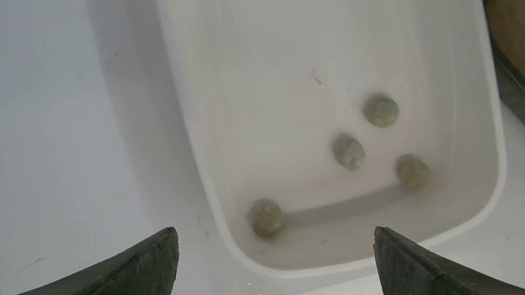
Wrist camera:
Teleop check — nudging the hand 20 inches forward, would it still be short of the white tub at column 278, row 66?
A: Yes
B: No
B: No
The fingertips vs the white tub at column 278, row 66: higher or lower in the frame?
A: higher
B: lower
B: lower
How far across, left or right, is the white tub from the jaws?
Right: 0.1 inches
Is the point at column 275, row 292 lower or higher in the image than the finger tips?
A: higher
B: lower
B: lower
